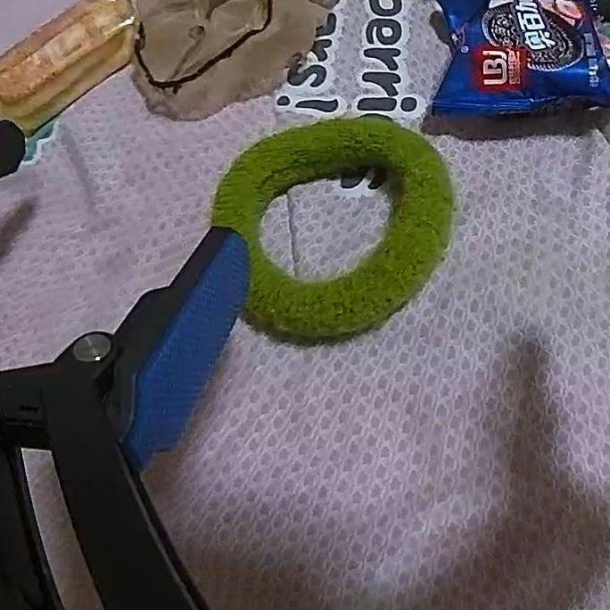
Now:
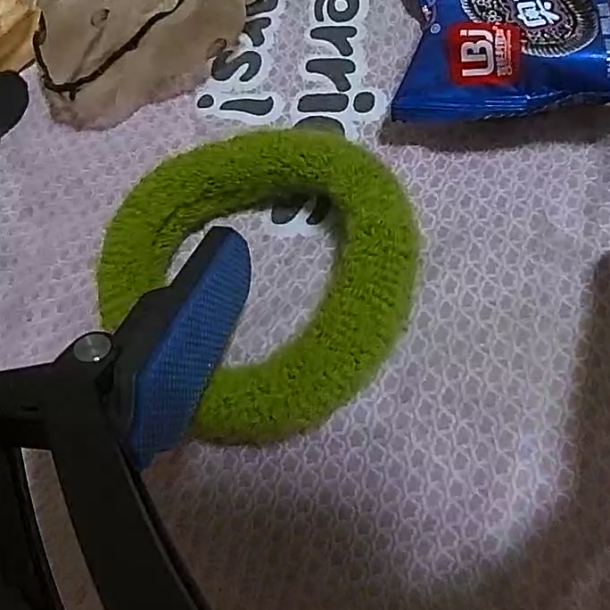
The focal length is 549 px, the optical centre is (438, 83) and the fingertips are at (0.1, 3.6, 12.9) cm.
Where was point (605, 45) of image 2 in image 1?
[589, 63]
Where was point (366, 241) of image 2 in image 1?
[419, 190]
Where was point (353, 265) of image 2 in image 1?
[410, 206]
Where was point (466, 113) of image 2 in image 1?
[486, 111]
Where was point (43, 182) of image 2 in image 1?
[144, 158]
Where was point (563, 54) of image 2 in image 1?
[557, 69]
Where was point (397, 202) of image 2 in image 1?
[441, 166]
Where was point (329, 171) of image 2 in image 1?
[390, 145]
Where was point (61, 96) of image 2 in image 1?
[162, 91]
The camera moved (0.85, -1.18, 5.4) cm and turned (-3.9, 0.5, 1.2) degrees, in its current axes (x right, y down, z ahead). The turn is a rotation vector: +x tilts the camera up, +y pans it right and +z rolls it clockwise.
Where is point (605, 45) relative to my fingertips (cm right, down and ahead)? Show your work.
Match in image 1: (589, 63)
Lens distortion: too large to triangulate
Depth by eye ≈ 14.3 cm
Right of the camera ≈ 4.5 cm
Down from the camera ≈ -1.0 cm
From the fingertips = (right, down, depth) - fingertips = (4.5, -1.0, 14.3) - (0.1, 3.6, 12.9) = (4.4, -4.6, 1.4) cm
Would the fingertips close on that exact spot? no
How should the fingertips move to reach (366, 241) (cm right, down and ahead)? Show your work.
Match in image 1: (419, 190)
Lens distortion: small
Without the rotation = (419, 190) rotated by (3.9, -0.5, -1.2) degrees = (416, 152)
Parallax in y = 152 - 241 = -89 px
Pixels from centre = 152 - 83 = 69 px
Depth = (focal length * move down - pixels from centre * move ahead) / parallax = (549 * (-1.18) - 69 * 5.4) / (-89) = (-647.82 - 372.6) / (-89) = -1020.42 / (-89) = 11.5 cm
Right of the camera = (x - centre x) * depth / focal length = (366 - 438) * 11.5 / 549 = -1.5 cm
Down from the camera = (y - centre y) * depth / focal length = (241 - 83) * 11.5 / 549 = 3.3 cm
From the fingertips = (right, down, depth) - fingertips = (-1.5, 3.3, 11.5) - (0.1, 3.6, 12.9) = (-1.6, -0.3, -1.4) cm
Would the fingertips close on that exact spot? yes
